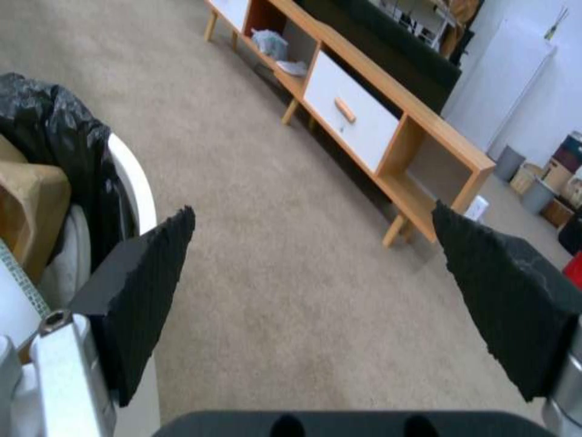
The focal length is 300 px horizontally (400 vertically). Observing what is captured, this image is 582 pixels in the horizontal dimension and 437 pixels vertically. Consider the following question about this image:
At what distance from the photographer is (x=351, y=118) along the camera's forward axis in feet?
4.05

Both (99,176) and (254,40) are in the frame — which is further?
(254,40)

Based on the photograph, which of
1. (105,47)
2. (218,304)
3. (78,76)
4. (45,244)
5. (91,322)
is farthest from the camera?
(105,47)

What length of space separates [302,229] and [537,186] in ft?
9.48

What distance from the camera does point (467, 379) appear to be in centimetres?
92.3

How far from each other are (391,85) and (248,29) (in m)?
0.84

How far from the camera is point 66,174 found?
0.748ft

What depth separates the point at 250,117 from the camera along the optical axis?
142.3 centimetres

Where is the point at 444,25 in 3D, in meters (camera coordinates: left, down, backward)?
(-1.243, -1.179, -2.384)

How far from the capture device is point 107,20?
140.7cm

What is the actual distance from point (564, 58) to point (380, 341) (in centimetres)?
359.8

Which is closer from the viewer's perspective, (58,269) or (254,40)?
(58,269)

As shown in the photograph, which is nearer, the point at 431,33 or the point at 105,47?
the point at 105,47

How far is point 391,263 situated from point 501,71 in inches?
120.00

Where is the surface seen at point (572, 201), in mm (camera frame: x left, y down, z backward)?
(-2745, -121, -2864)

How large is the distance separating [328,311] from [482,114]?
3.40m

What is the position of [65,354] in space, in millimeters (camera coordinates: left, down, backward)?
(47, 21, -61)

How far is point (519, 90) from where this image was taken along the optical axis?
3076 millimetres

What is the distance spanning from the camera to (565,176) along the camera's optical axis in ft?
8.84

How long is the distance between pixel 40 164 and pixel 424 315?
1.08 meters

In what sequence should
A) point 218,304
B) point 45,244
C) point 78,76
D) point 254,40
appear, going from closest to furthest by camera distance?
point 45,244
point 218,304
point 78,76
point 254,40

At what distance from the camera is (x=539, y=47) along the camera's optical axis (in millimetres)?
2944

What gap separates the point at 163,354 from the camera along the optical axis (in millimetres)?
576
